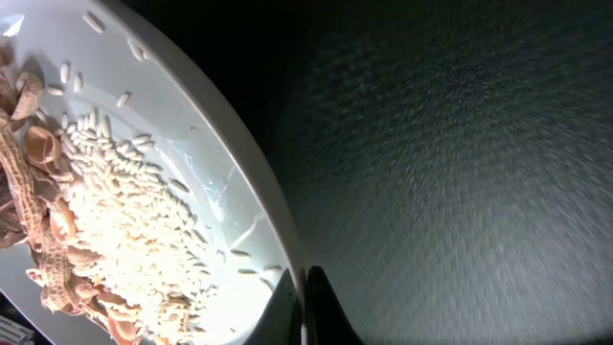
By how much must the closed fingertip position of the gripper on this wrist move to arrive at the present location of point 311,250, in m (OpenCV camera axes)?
(0.003, 0.008, 0.072)

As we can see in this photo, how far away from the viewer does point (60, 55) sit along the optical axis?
0.104 m

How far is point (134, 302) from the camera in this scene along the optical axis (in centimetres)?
15.1

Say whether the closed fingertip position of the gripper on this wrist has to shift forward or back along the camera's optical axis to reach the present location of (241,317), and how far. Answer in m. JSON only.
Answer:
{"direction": "forward", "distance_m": 0.035}

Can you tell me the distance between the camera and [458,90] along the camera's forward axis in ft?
0.361

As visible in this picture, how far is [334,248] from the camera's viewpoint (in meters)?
0.162

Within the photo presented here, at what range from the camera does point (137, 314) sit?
0.154 meters

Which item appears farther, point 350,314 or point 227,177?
point 350,314

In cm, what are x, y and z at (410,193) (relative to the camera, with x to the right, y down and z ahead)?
(4.4, 0.9, 13.4)

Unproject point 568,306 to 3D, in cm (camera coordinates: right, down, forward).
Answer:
(11.2, 5.7, 13.2)

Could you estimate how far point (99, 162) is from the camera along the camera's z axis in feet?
0.398

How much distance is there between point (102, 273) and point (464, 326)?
181 mm

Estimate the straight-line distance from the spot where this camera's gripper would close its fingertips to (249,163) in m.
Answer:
0.041

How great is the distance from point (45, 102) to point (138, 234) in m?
0.063

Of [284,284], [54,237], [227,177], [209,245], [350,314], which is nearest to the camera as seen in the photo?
[284,284]

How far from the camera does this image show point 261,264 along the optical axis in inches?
4.44

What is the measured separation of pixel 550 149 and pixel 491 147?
0.018m

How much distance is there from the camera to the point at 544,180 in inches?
4.45

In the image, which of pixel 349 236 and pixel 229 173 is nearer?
pixel 229 173

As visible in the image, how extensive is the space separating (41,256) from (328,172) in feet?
0.477

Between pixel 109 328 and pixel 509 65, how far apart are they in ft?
0.703

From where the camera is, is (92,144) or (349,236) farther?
(349,236)

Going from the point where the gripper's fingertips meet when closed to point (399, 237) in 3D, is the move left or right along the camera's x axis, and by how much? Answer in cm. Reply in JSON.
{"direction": "right", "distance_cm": 4.4}

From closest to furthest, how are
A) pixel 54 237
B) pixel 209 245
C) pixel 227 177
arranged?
pixel 227 177 → pixel 209 245 → pixel 54 237

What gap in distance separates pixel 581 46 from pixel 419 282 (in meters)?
0.114

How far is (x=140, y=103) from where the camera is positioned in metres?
0.101

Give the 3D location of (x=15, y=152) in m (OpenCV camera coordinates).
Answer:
(-0.123, -0.009, 0.129)
